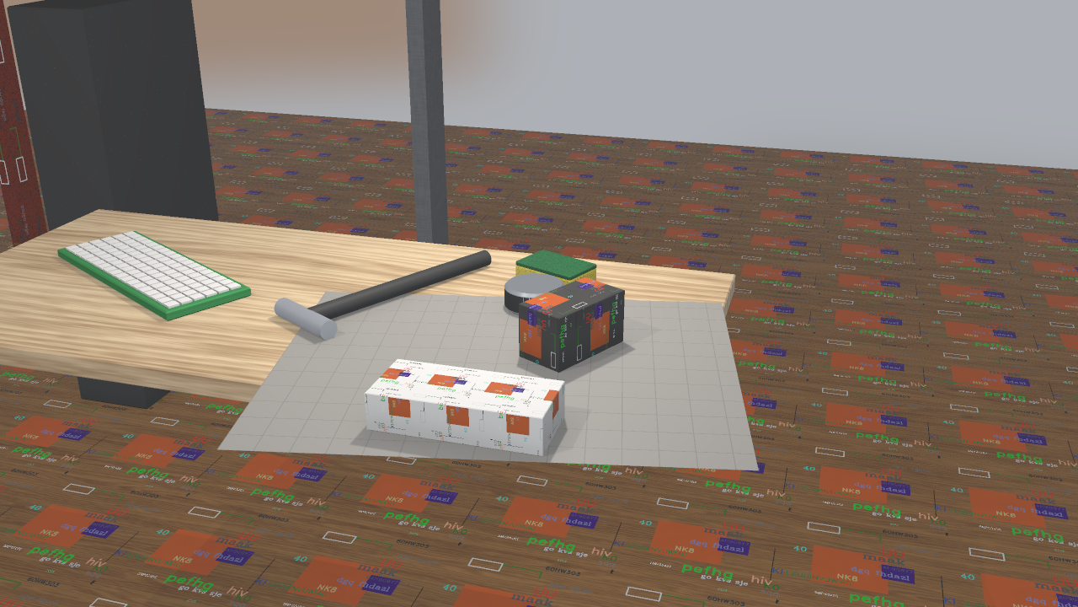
What's the distance from my viewpoint to the hammer at (372, 296)? Tell me briefly.
Estimated at 1.47 meters.
Which has the larger distance to the camera, the box at (571, 324) or the keyboard at (154, 275)? Answer in a sentence.
It would be the keyboard.
I want to know how far the point at (520, 329) is from the camera. Tell me briefly.
1.32 meters, roughly.
Estimate the camera's range to the point at (598, 139). Answer in a sentence.
It's roughly 5.86 meters from the lens.
How far is the point at (450, 441) from me, looking through this camera? Tell me briefly.
Roughly 1.14 meters from the viewpoint.
I'm trying to tell which is farther from the camera, the point at (473, 443) or the point at (97, 252). Tell me briefly.
Looks like the point at (97, 252).
